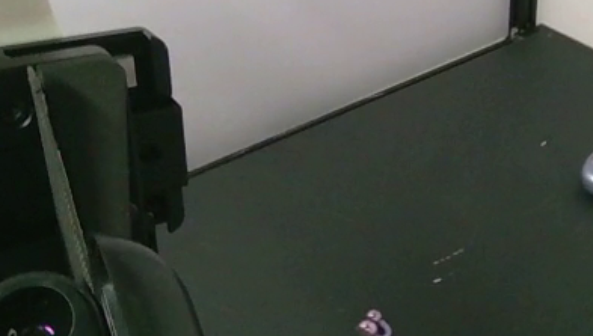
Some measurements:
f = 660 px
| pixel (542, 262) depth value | 58.0 cm |
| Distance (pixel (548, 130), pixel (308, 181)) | 27.6 cm |
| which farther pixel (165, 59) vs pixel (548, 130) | pixel (548, 130) |
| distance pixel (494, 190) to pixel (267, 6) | 33.1 cm |
